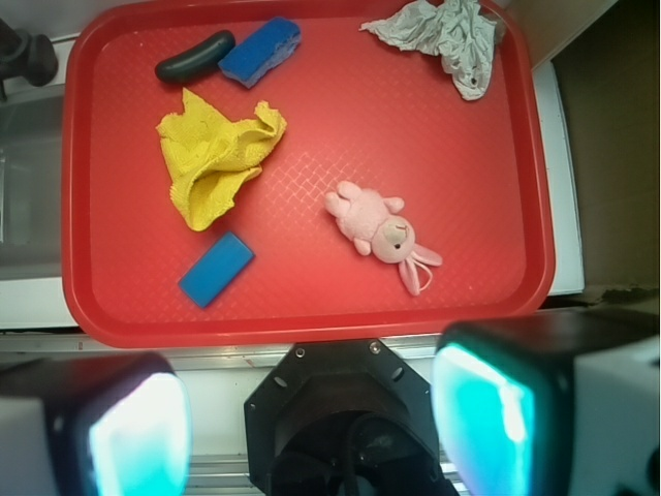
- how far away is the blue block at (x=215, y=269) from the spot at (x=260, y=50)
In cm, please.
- Just about 19.2 cm.
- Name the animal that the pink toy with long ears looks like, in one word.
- Rabbit
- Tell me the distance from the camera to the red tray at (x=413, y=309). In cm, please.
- It's 29.1 cm away.
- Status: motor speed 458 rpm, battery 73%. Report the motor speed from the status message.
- 458 rpm
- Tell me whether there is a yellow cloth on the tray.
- Yes, there is a yellow cloth on the tray.
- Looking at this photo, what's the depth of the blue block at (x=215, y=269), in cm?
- 28.5 cm.
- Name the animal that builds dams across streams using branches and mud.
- The beaver
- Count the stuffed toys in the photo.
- There is one stuffed toy.
